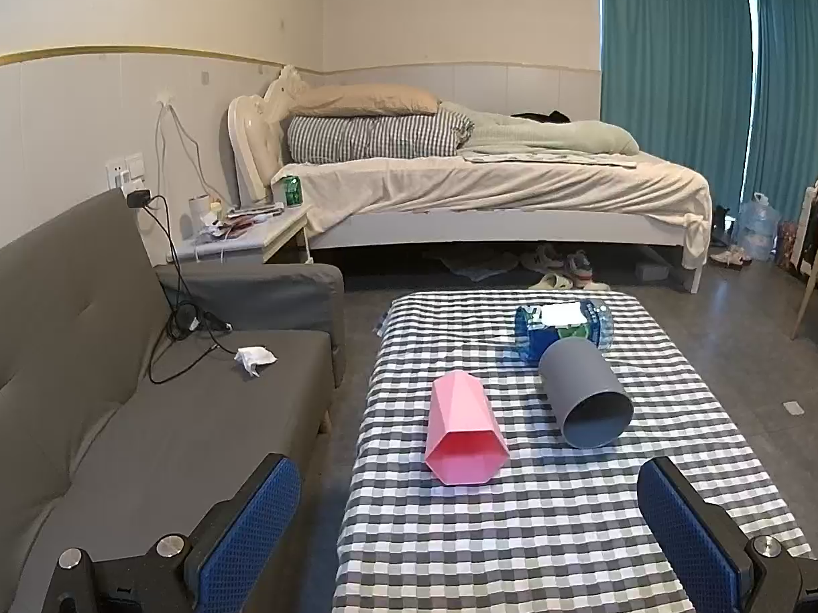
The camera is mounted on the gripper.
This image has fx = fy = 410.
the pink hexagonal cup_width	6cm
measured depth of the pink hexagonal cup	32cm
